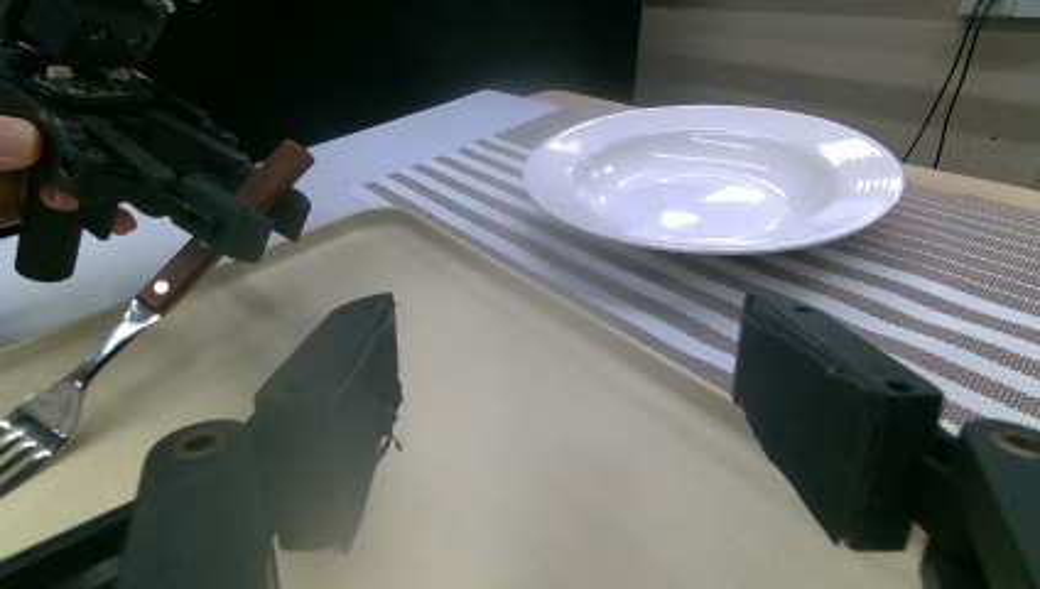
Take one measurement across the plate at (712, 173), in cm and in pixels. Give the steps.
Physical size: about 20.1 cm
Edges: (526, 180), (903, 180)
Size in pixels = 903 - 526 = 377 px
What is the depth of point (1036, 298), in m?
0.245
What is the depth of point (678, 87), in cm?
154.2
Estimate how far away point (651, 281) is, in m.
0.282
